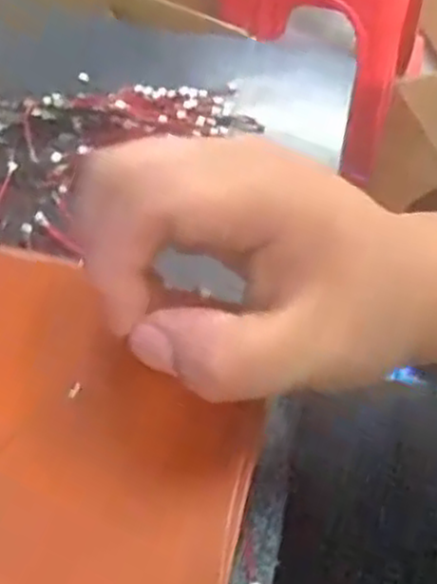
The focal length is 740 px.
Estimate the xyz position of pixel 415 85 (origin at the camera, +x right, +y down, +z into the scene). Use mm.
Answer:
(299, -314, 1111)

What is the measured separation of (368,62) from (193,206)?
38.83 inches

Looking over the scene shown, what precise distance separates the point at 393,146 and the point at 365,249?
41.40 inches

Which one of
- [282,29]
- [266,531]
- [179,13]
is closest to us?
[266,531]

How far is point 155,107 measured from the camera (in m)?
0.467

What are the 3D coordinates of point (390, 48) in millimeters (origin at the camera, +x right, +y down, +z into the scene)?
(256, -361, 1077)

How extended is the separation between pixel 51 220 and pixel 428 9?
1114mm

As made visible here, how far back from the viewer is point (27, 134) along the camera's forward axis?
17.87 inches

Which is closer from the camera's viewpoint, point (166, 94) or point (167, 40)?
point (166, 94)

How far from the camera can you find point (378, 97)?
3.729ft

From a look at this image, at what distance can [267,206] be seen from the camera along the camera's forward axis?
0.651 ft

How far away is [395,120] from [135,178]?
1048 millimetres

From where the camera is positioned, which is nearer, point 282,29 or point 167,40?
point 167,40

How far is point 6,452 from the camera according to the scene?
11.18 inches

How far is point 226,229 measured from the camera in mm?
197

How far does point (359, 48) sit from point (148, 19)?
0.328 m

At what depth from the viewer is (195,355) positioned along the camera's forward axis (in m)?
0.197

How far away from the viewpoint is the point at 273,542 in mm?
346

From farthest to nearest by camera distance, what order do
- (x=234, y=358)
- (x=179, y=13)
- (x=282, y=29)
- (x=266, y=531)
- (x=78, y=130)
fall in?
1. (x=282, y=29)
2. (x=179, y=13)
3. (x=78, y=130)
4. (x=266, y=531)
5. (x=234, y=358)

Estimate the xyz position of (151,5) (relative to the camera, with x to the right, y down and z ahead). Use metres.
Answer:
(-0.090, -0.386, 0.958)

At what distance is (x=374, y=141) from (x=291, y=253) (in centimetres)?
105.8

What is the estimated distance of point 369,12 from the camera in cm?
104.2
